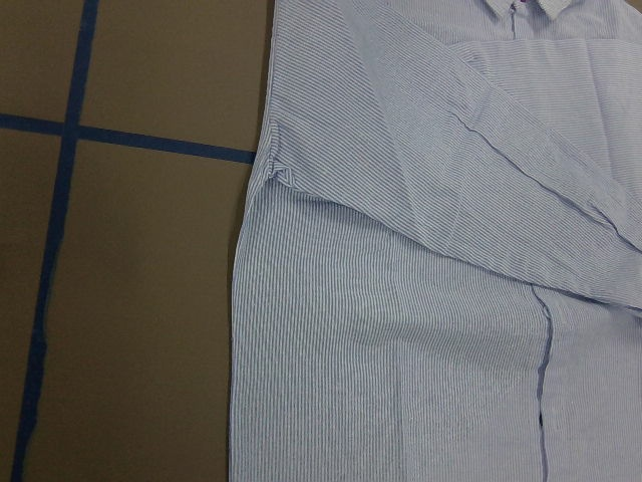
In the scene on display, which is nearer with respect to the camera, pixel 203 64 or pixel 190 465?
pixel 190 465

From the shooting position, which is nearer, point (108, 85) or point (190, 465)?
point (190, 465)

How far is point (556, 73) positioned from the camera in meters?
0.473

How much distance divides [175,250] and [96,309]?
0.207 feet

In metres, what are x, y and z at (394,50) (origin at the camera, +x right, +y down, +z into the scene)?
(0.065, -0.173, 0.418)

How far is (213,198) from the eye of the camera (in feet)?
1.130

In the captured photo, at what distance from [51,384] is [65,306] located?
48 millimetres

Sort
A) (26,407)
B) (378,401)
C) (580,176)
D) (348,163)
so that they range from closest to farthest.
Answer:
(26,407) < (378,401) < (348,163) < (580,176)

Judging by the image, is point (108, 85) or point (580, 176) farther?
point (580, 176)

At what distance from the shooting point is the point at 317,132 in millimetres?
381

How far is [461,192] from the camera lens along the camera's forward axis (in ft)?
1.349

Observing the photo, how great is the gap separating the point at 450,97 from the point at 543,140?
105 mm

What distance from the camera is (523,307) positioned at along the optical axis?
1.344ft

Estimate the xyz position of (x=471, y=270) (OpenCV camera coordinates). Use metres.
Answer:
(0.131, 0.023, 0.406)

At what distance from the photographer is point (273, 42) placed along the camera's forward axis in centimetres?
38.2

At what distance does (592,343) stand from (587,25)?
0.339 metres

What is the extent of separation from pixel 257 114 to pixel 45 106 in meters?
0.147

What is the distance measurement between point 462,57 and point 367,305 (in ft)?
0.839

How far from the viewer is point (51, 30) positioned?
32.9cm

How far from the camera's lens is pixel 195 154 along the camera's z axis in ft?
1.134

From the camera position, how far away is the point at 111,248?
1.038ft

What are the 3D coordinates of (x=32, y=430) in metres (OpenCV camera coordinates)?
(-0.177, 0.114, 0.284)

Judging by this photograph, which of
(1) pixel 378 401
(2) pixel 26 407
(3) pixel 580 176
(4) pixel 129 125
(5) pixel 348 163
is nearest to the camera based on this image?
(2) pixel 26 407
